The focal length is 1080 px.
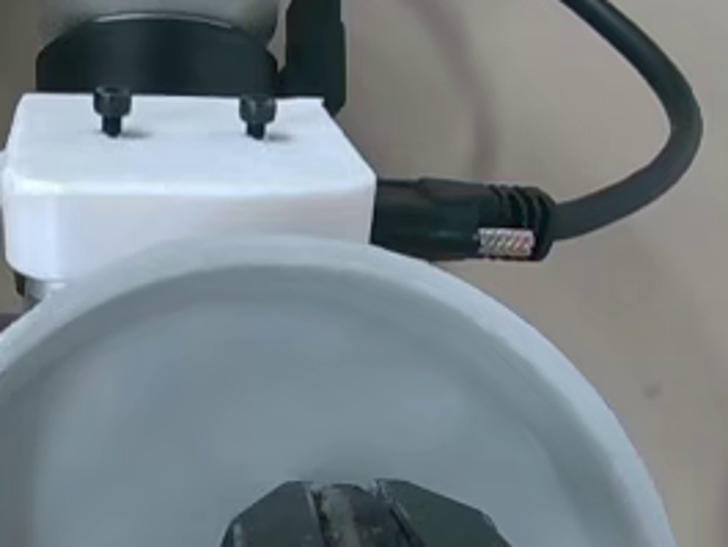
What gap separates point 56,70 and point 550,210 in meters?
0.084

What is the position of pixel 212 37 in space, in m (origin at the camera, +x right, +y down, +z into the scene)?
(-0.025, -0.038, 0.181)

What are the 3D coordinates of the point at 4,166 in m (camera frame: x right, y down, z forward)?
(-0.041, -0.012, 0.122)

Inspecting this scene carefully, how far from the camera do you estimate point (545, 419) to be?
9.8 cm

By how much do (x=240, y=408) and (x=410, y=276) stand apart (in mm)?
21

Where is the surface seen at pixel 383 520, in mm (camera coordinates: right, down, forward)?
(1, 18, 77)

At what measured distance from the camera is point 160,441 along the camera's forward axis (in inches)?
3.88

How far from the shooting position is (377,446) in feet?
0.330

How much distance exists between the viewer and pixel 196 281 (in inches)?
3.72

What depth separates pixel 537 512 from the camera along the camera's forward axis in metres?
0.098

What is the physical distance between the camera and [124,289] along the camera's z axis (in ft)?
0.300

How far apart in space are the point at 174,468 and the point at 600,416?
3.9cm

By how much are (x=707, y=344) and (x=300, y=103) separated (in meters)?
0.130

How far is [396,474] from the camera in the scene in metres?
0.100

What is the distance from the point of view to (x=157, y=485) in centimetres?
9.8

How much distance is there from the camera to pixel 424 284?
9.6cm
